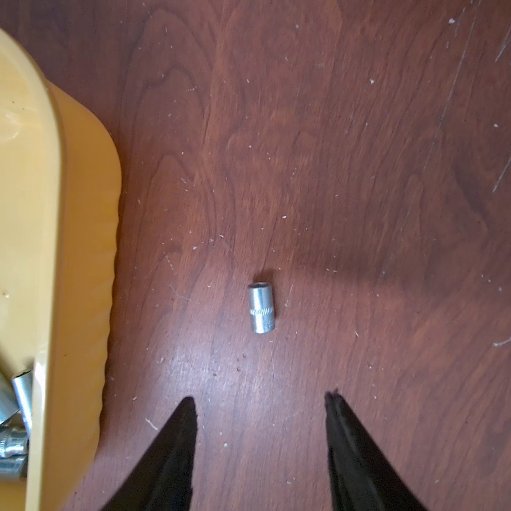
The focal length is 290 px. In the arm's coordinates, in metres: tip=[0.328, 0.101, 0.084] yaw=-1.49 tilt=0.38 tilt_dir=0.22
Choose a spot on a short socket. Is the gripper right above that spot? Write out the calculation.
Short socket: at (259, 291)
Going straight down, the gripper lands at: (275, 333)
Offset right in the image ≈ -0.009 m
Offset up in the image ≈ 0.026 m
Image right, in the arm's axes = (cos(yaw), sin(yaw)) = (cos(-1.49), sin(-1.49)) = (0.081, -0.997)
Image up, in the arm's axes = (-sin(yaw), cos(yaw)) = (0.997, 0.081)
Move = offset right × image right + offset up × image up = -0.009 × (0.081, -0.997) + 0.026 × (0.997, 0.081) = (0.025, 0.011) m
New position = tip + move = (0.328, 0.101) + (0.025, 0.011) = (0.353, 0.112) m
Length of the move = √(0.025² + 0.011²) = 0.027 m
Lined up (within 0.02 m)? 0.027 ≥ 0.02, so no
